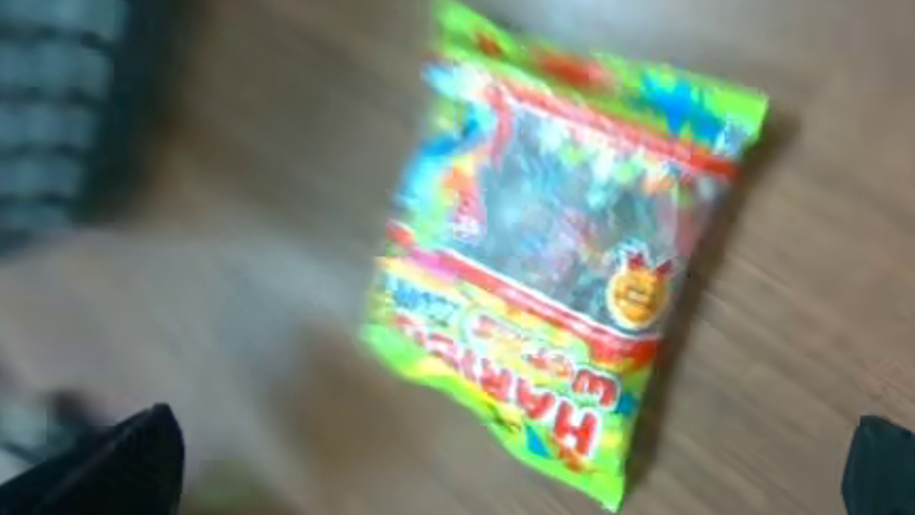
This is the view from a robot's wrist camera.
Along the gripper's pointing direction, the packet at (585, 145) lies ahead of the fingertips by 0.171 m.
The packet is positioned to the gripper's right.
